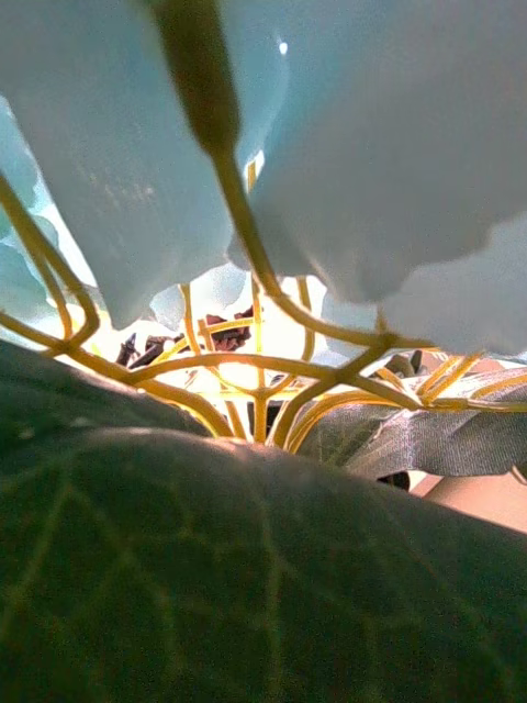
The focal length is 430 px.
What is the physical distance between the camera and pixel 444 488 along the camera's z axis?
1.961 feet

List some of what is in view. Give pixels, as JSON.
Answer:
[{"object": "blue petals", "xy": [372, 142]}, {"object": "broad green leaf", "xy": [221, 572]}]
